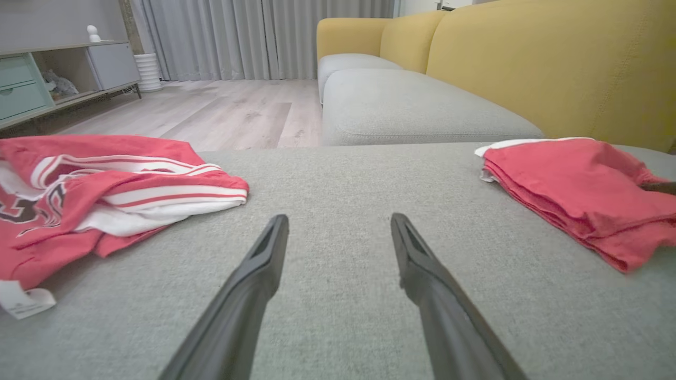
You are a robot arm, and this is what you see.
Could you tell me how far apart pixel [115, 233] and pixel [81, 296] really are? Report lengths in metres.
roughly 0.052 metres
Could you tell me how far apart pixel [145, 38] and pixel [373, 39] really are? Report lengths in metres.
roughly 2.694 metres
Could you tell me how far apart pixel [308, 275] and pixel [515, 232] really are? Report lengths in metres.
roughly 0.183 metres
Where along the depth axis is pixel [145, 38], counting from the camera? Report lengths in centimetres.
Maybe 293.3 centimetres.
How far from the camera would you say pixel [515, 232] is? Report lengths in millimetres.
Depth: 223 millimetres.
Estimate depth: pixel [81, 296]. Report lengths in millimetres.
173 millimetres, roughly.
